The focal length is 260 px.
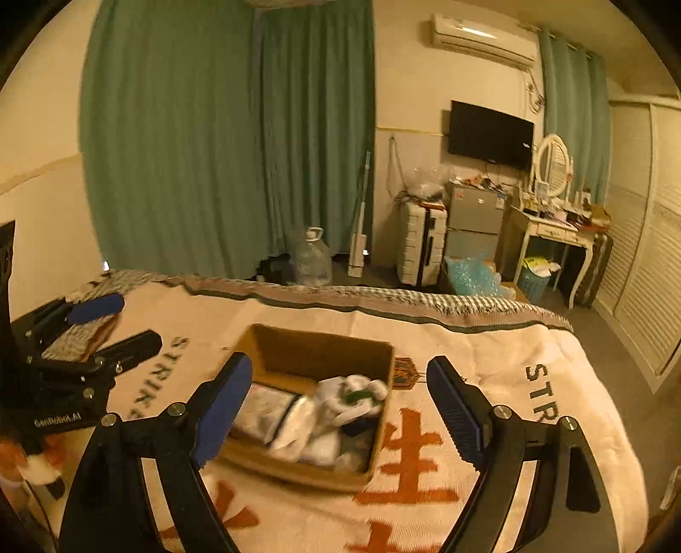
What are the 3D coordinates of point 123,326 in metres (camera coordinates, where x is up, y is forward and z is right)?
(-0.097, 0.466, -0.520)

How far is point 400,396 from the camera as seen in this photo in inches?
15.39

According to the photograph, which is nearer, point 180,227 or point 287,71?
point 180,227

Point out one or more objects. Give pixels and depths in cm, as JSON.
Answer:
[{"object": "cardboard box", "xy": [324, 351], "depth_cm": 37.7}, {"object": "blanket", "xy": [490, 362], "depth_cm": 42.1}, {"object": "fuzzy white-and-green toy", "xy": [356, 398], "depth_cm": 28.4}]

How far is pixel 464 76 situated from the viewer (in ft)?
4.417

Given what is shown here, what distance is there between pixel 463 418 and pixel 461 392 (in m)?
0.011

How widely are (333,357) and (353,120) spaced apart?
6.450 feet

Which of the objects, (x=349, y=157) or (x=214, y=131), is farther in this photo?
(x=349, y=157)

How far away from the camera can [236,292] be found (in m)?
0.613

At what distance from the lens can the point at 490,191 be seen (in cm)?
146.2

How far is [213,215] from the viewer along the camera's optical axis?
1.457m

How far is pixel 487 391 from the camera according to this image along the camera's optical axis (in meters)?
0.367

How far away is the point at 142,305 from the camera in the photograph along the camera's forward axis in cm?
53.7

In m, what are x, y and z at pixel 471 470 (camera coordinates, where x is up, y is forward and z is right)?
(-0.261, 0.270, 0.187)

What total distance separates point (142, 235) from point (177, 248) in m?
0.256

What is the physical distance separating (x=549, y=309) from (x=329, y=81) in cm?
247.7

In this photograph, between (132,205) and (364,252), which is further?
(364,252)

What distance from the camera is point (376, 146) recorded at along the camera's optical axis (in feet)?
5.929
